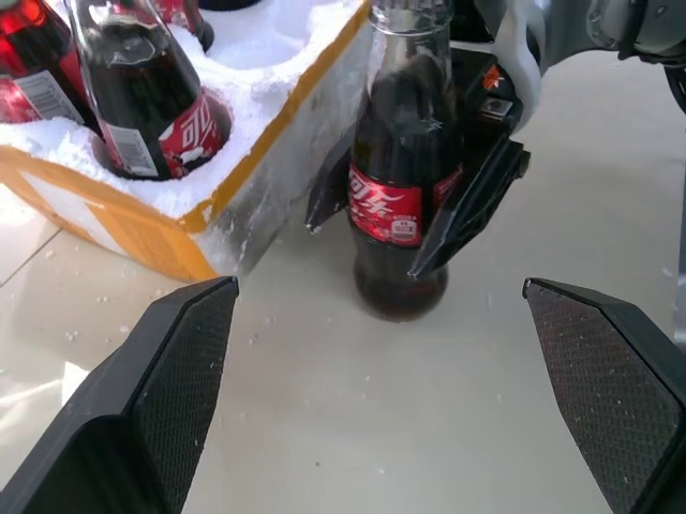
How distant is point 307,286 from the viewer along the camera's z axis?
0.882 feet

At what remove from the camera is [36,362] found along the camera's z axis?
246 millimetres

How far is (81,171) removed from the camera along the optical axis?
188mm

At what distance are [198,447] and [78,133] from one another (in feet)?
0.620

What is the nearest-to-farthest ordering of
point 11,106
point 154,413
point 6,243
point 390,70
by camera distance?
point 154,413 → point 390,70 → point 11,106 → point 6,243

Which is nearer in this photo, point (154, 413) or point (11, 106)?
point (154, 413)

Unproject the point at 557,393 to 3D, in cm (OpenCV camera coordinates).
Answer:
(4.6, 2.9, 9.0)

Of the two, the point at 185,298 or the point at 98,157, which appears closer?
the point at 185,298

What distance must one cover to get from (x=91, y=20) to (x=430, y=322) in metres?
0.218

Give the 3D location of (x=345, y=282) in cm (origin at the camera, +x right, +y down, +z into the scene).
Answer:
(0.2, 1.5, 27.0)

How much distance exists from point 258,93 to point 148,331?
0.180m

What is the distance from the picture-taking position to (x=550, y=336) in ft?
0.305

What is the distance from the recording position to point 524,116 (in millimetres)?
200

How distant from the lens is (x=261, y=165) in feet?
0.718

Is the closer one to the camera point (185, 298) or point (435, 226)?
point (185, 298)

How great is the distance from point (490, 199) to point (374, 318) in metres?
0.110

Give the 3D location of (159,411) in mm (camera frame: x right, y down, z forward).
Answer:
(-28, 23, 63)

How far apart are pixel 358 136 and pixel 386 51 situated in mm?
36

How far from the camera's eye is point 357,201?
190 mm

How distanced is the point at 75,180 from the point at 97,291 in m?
0.102

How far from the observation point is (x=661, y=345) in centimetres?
6.7

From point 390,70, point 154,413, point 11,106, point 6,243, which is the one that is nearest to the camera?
point 154,413

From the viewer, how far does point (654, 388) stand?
0.200ft
